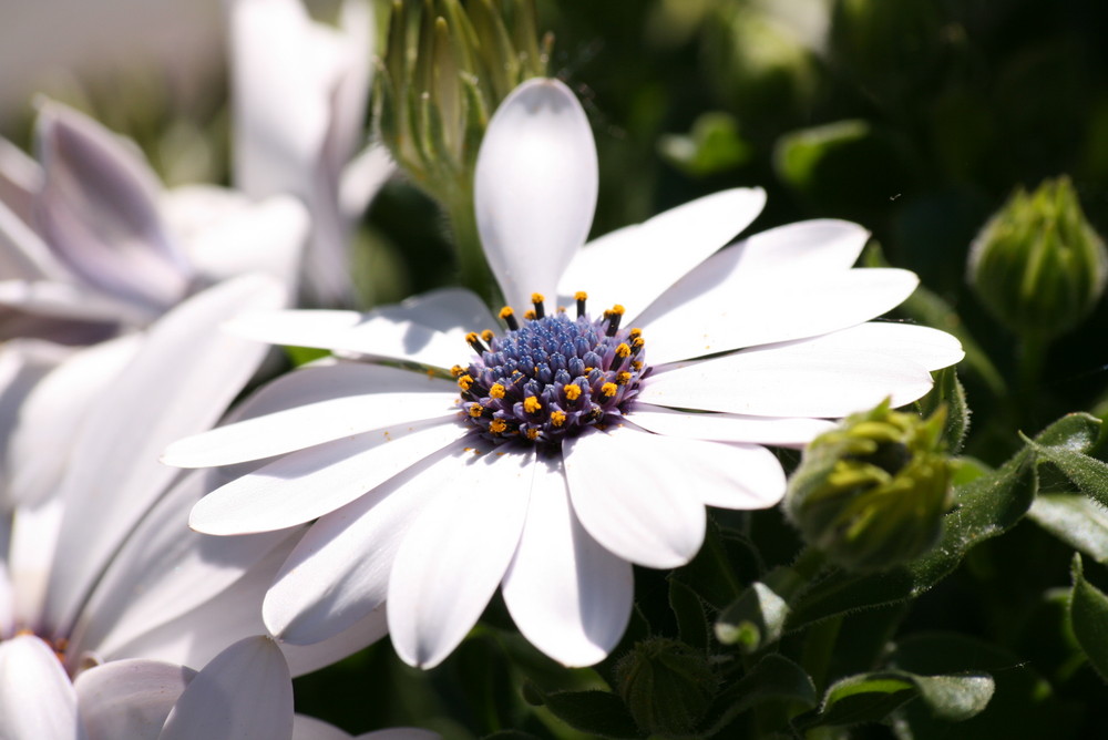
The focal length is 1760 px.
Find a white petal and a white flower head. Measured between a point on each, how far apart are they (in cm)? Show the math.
White petal: at (144, 429), depth ≈ 14.9 cm
White flower head: at (552, 407), depth ≈ 13.7 cm
Offset in the image plane ≈ 3.4 cm
Depth offset = 14.9 − 13.7 = 1.2 cm
Total distance = √(offset in the image plane² + depth offset²) = √(3.4² + 1.2²) = 3.6 cm
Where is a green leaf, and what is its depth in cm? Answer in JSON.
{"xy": [900, 692], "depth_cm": 12.4}
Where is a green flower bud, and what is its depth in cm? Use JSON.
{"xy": [873, 489], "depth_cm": 11.4}
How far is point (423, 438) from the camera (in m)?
0.134
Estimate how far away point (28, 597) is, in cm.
15.0
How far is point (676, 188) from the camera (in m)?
0.190
